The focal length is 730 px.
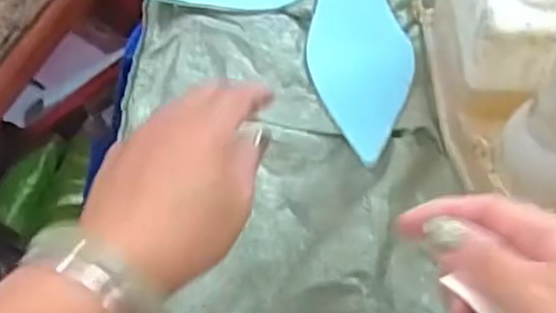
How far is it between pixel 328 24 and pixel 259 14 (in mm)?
54

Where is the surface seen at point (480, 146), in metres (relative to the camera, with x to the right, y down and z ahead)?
(0.135, -0.006, 0.477)

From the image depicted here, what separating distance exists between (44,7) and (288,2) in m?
0.181

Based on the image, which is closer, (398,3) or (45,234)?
(45,234)

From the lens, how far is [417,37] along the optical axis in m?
0.572

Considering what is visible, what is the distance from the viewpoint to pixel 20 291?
0.308m

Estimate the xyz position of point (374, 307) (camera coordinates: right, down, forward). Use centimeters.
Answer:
(6.2, 9.6, 45.7)

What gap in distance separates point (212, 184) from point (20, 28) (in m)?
0.224

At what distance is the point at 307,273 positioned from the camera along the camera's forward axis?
458 mm

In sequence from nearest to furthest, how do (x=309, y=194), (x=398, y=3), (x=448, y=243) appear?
(x=448, y=243) → (x=309, y=194) → (x=398, y=3)

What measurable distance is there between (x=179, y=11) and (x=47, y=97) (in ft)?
1.060

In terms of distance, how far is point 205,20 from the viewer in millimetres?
561

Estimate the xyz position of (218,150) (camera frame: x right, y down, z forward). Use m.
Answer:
(-0.028, -0.002, 0.362)

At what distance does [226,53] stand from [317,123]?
90 mm

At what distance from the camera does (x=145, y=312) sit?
1.075 ft

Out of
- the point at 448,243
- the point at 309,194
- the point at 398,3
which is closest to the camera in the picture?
the point at 448,243

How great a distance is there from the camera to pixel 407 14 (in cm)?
57.8

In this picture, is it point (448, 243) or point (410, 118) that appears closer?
point (448, 243)

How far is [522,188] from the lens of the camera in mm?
443

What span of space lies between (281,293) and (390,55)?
195mm

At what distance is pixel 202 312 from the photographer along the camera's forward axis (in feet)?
1.551

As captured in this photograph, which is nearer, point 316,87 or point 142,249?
point 142,249

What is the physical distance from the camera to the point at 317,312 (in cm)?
45.7
